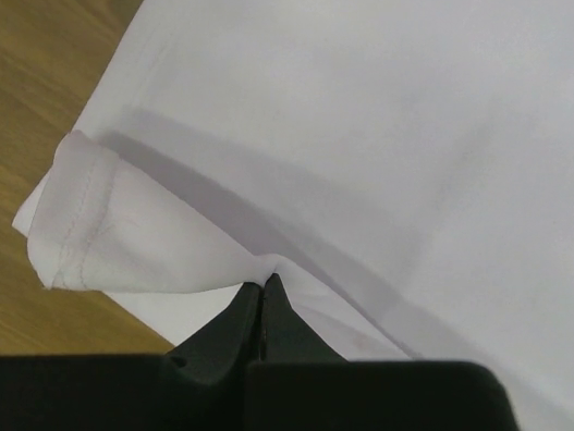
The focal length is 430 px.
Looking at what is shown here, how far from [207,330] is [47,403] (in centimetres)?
6.4

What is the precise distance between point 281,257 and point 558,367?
139mm

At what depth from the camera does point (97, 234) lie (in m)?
0.158

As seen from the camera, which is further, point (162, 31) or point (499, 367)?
point (499, 367)

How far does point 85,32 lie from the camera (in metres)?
0.174

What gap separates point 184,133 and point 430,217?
110 millimetres

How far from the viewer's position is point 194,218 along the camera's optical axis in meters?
0.168

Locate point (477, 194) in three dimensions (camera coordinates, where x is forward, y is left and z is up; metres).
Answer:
(0.176, -0.079, 0.009)

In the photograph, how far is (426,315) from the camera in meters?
0.194

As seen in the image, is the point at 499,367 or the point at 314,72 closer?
the point at 314,72

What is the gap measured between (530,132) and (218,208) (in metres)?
0.131

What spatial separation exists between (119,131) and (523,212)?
17.4cm

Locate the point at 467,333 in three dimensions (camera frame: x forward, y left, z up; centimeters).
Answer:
(19.4, -8.3, -5.4)

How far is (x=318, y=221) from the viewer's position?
186 millimetres

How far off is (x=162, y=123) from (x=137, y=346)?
0.375 ft

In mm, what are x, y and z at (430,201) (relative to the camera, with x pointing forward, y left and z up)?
(179, -60, 6)

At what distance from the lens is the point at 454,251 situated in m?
0.184

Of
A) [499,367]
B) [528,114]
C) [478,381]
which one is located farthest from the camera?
[499,367]

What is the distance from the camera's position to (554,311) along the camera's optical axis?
18.7 cm

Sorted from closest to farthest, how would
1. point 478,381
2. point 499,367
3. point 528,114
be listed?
1. point 478,381
2. point 528,114
3. point 499,367

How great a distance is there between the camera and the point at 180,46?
172 mm

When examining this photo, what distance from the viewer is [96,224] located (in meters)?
0.159

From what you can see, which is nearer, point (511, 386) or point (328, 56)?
point (328, 56)
